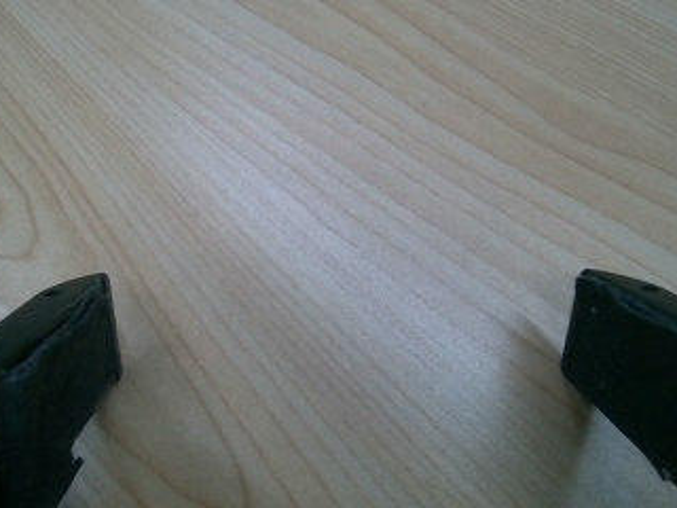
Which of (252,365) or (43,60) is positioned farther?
(43,60)

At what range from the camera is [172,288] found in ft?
0.33

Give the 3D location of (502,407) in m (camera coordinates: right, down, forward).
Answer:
(0.033, 0.031, 0.095)

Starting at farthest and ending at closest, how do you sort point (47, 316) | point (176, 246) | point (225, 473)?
point (176, 246)
point (225, 473)
point (47, 316)

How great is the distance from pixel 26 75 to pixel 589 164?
0.525 feet

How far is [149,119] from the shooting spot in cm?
12.2

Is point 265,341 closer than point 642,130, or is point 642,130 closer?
point 265,341

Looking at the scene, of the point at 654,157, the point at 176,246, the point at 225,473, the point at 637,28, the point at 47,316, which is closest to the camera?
the point at 47,316

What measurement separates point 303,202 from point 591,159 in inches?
3.03

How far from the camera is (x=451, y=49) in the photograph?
0.14 m

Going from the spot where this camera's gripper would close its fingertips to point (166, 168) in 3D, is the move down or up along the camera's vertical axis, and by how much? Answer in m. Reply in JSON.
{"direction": "up", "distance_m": 0.029}

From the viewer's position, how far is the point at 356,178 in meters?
0.12

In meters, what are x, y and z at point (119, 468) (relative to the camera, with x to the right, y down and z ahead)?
(-0.041, 0.041, 0.083)

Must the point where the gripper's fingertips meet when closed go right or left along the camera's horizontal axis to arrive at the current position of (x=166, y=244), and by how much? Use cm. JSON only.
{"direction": "left", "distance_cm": 3.9}

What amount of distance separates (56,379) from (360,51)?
0.397 ft

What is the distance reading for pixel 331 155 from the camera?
4.76 inches

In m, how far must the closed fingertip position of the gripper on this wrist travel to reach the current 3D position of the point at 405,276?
0.02

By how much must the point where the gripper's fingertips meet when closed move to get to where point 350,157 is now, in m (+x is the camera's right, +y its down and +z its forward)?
(0.004, -0.032, 0.008)

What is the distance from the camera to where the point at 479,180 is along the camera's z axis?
121 mm

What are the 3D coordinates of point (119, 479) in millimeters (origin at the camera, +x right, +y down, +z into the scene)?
(-41, 42, 83)

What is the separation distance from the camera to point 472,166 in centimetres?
12.3

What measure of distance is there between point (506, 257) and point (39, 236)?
0.364ft

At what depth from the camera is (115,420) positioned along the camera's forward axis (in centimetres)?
8.7

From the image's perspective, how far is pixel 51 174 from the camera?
112 millimetres

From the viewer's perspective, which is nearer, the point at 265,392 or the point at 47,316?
the point at 47,316

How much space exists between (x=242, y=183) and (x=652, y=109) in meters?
0.12

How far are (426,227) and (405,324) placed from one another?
2.6 centimetres
